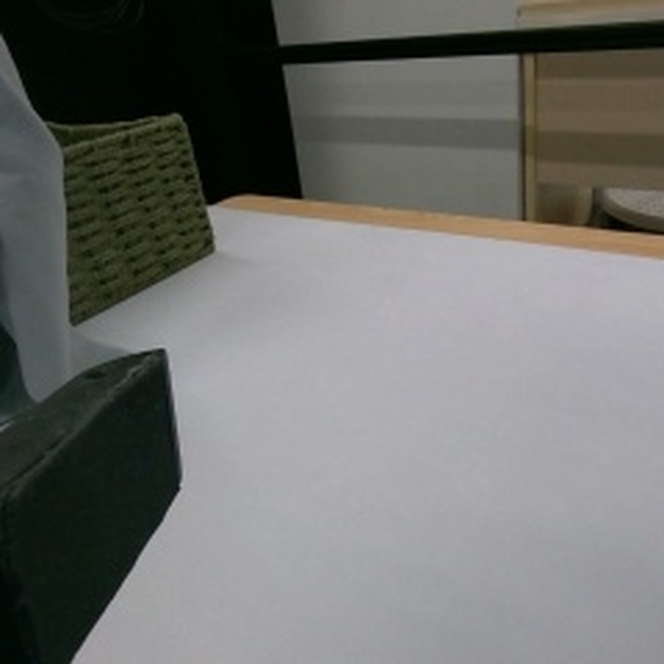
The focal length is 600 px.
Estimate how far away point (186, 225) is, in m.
0.505
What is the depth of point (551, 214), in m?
1.729
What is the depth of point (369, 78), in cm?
160.2
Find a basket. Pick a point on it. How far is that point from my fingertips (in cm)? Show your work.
Where the fingertips would meet: at (453, 366), depth ≈ 11.2 cm
Basket: at (139, 228), depth ≈ 46.9 cm
Forward = object depth - fingertip depth = 46.9 - 11.2 = 35.7 cm
Right of the fingertips ≈ -21.7 cm
Down from the fingertips ≈ -8.7 cm
Straight-line distance = √(forward² + right² + down²) = √(35.7² + (-21.7)² + (-8.7)²) = 42.7 cm
